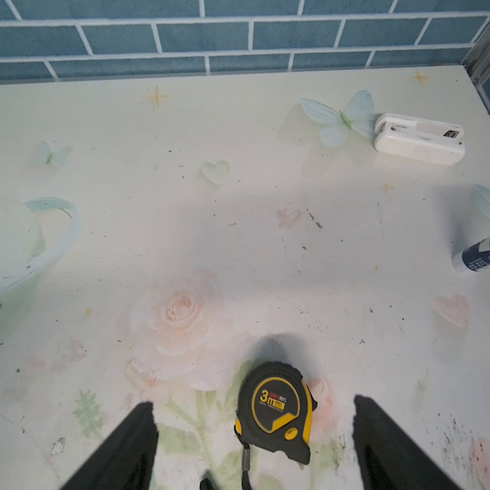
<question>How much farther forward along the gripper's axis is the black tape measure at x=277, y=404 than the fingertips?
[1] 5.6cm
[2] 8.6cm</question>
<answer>[2]</answer>
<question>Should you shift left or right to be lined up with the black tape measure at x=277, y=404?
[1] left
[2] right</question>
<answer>[2]</answer>
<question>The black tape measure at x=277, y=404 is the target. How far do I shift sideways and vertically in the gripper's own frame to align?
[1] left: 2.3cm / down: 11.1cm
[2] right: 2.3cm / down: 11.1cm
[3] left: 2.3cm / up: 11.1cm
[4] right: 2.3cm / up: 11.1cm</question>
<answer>[2]</answer>
